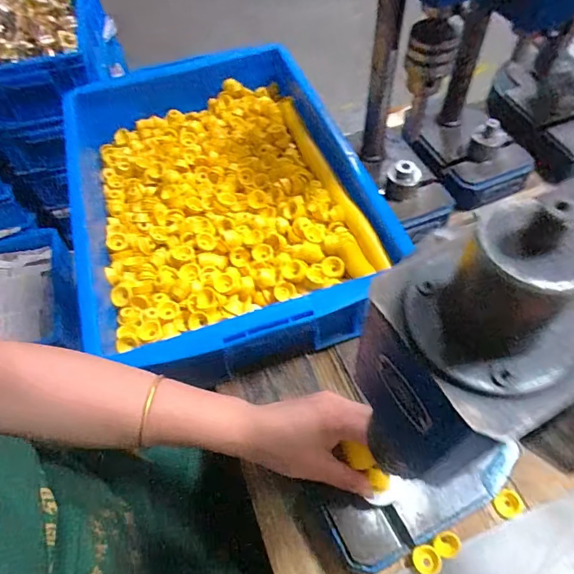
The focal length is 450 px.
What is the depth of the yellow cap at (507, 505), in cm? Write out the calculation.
Endpoints: (501, 490), (518, 515)
Physical size ≈ 3.0 cm
Size in the image = √((518 − 501)² + (515 − 490)²) = 30 px
Depth = focal length × physical size ÷ size in the image = 450 × 3.0 ÷ 30 = 45.0 cm
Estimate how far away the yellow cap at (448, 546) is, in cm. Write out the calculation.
Endpoints: (438, 534), (456, 555)
Physical size ≈ 2.6 cm
Size in the image = √((456 − 438)² + (555 − 534)²) = 28 px
Depth = focal length × physical size ÷ size in the image = 450 × 2.6 ÷ 28 = 41.8 cm
